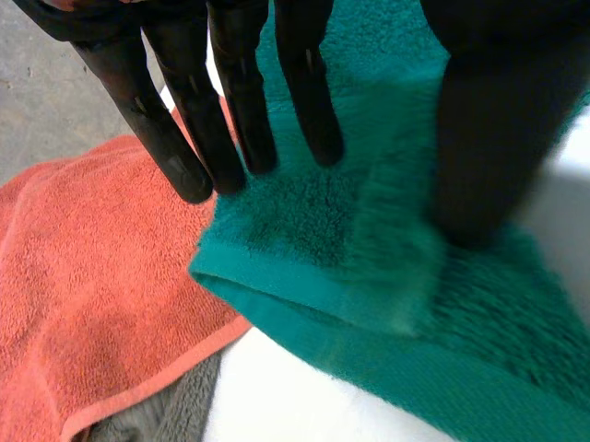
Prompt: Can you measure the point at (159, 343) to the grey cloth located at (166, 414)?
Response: Around 39 mm.

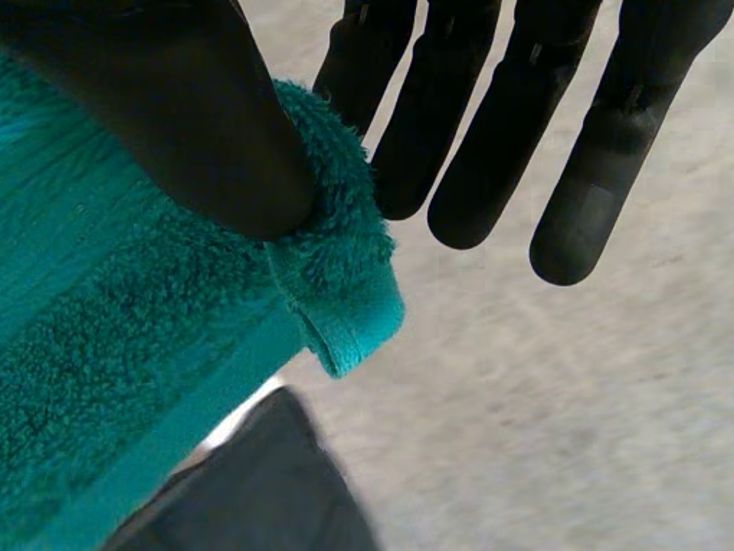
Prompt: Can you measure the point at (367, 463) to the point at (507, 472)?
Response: Around 176 mm.

